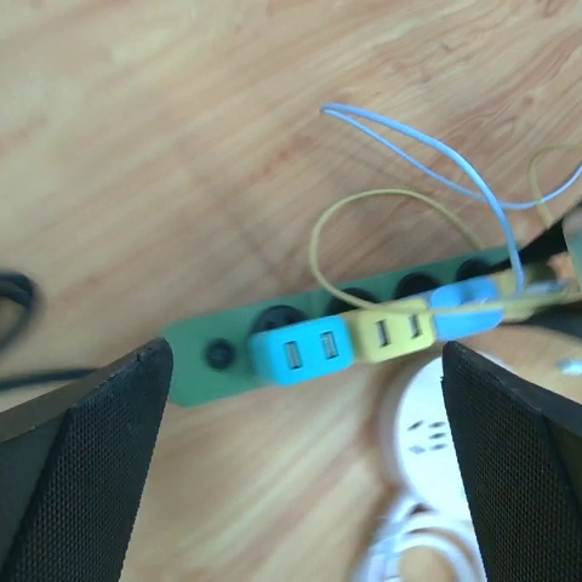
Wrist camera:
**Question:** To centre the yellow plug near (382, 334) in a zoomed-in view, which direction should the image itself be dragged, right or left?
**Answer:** Left

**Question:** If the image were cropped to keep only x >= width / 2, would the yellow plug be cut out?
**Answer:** No

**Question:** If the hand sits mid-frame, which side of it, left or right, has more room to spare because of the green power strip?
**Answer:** Right

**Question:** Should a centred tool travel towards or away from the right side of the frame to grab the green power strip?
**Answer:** Away from

